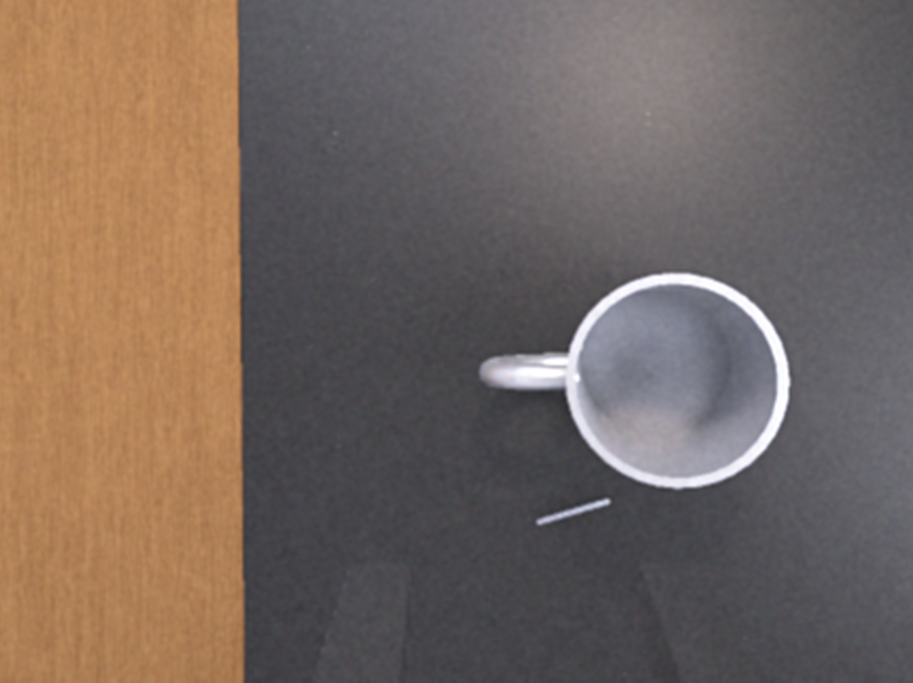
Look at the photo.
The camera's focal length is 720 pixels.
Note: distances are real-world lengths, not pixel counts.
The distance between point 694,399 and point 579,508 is 7 cm.
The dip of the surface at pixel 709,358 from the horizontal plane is 0 deg.
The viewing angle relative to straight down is 11 deg.
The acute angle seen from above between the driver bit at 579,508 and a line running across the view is 20 deg.
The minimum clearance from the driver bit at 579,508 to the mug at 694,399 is 3 cm.
